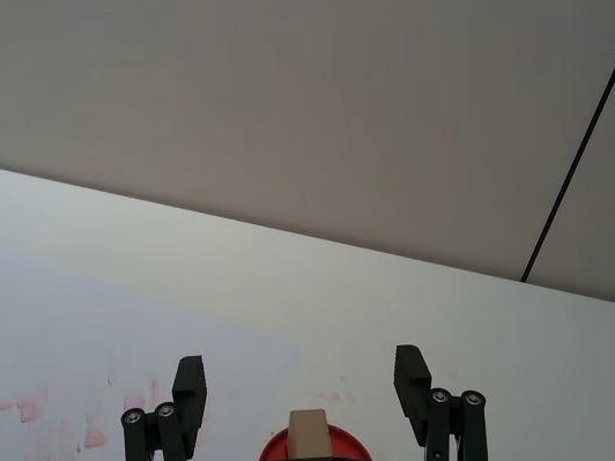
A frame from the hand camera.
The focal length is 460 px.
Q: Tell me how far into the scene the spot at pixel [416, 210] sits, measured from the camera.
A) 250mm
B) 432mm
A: B) 432mm
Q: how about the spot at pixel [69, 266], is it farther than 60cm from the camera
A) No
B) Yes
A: A) No
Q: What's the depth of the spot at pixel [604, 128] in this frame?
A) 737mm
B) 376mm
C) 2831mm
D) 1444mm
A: B) 376mm
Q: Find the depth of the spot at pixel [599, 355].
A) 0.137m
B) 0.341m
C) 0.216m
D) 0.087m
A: B) 0.341m
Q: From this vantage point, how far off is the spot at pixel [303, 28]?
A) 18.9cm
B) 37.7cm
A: B) 37.7cm
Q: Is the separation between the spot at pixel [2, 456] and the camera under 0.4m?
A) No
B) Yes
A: B) Yes
